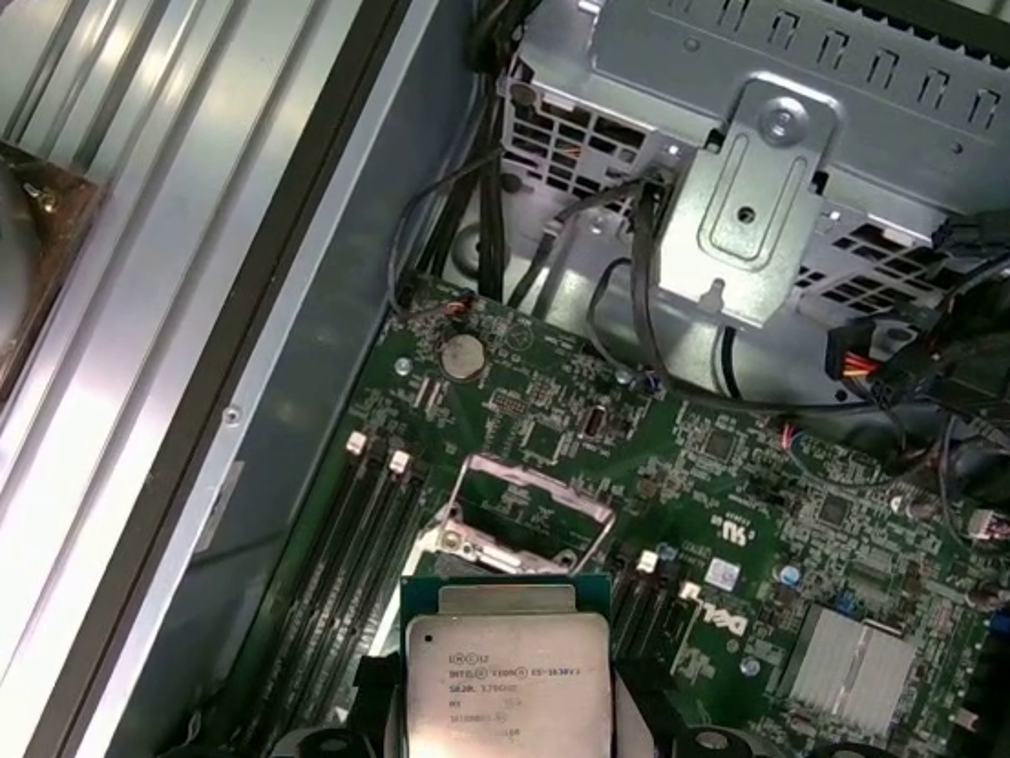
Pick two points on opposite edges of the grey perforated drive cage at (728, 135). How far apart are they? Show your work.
Physical span: about 16.1 cm
Edge pixels: (519, 61), (946, 213)
Span in pixels = sqrt((946 - 519)^2 + (213 - 61)^2) = 453 px
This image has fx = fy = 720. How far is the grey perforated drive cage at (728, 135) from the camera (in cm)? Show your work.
Depth = focal length * physical span / span in pixels = 720 * 16.1 / 453 = 25.6 cm
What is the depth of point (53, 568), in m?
0.352
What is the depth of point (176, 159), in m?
0.365
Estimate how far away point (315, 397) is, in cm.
27.8
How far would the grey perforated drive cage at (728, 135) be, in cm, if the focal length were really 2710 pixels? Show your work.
Depth = focal length * physical span / span in pixels = 2710 * 16.1 / 453 = 96.3 cm
